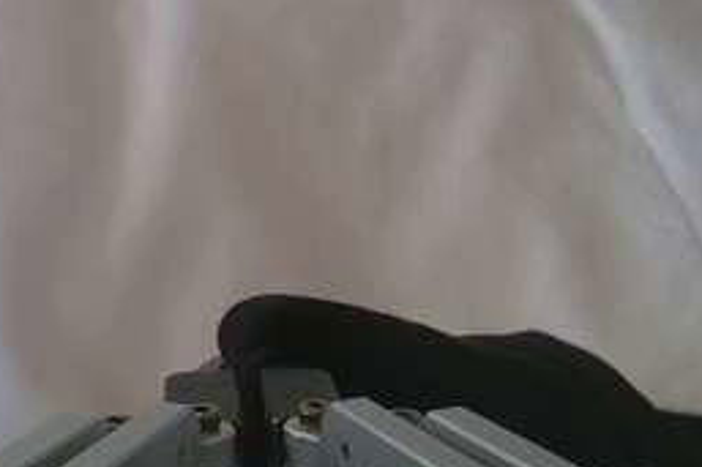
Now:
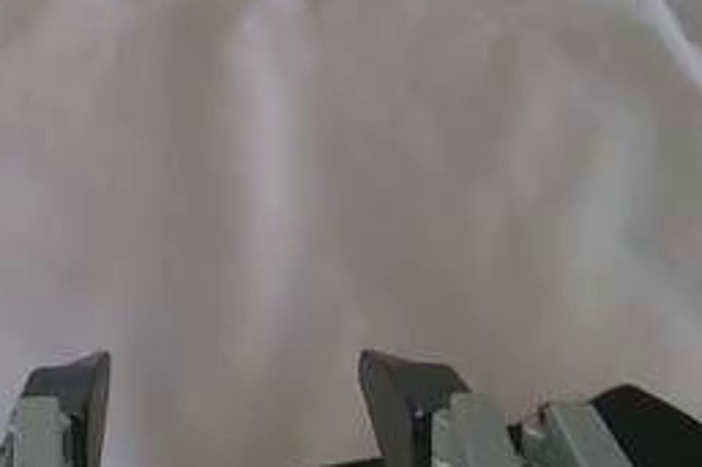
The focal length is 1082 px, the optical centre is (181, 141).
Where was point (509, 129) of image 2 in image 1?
[390, 44]
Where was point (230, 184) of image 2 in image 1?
[115, 91]
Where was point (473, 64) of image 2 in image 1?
out of view
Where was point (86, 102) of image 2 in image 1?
out of view
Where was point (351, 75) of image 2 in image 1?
out of view
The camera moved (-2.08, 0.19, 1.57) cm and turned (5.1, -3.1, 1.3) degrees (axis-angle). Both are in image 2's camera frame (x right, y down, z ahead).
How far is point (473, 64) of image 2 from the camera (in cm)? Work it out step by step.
Match in image 1: out of view, so can't triangulate
Estimated depth ≈ 46.7 cm
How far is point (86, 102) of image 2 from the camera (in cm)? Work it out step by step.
Match in image 1: out of view, so can't triangulate
Estimated depth ≈ 41.4 cm
